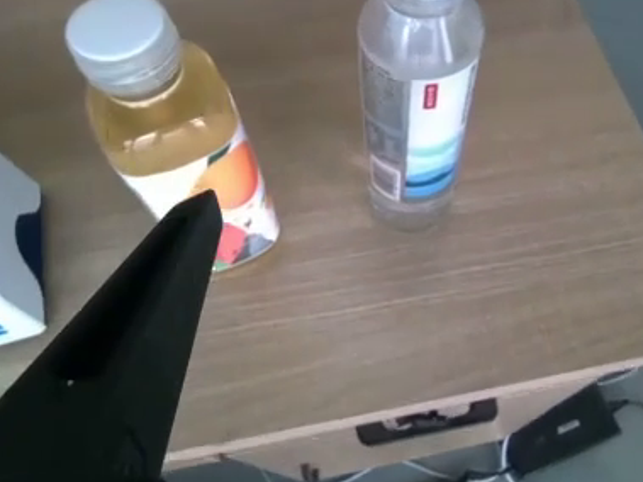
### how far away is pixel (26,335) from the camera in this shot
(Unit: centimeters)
roughly 36.3 centimeters

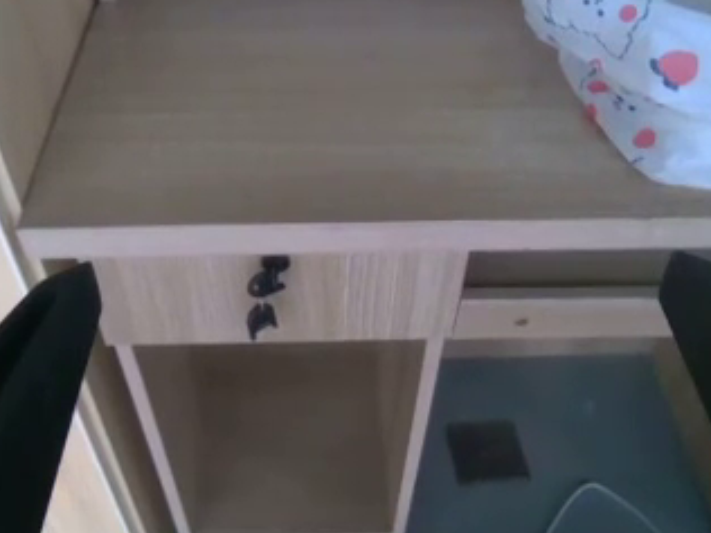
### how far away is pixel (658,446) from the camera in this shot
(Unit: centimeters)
roughly 117.7 centimeters

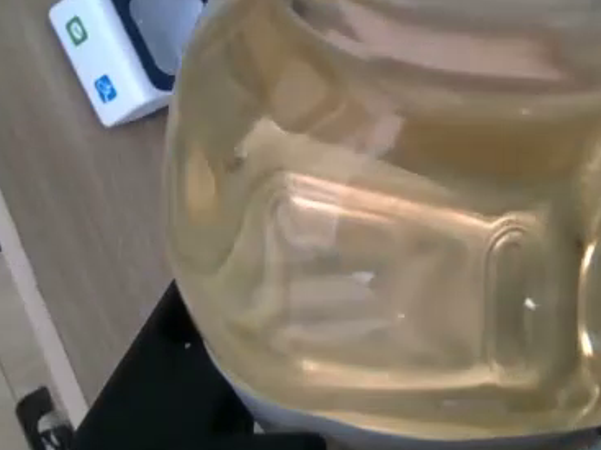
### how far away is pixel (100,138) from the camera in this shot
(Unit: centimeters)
roughly 43.6 centimeters

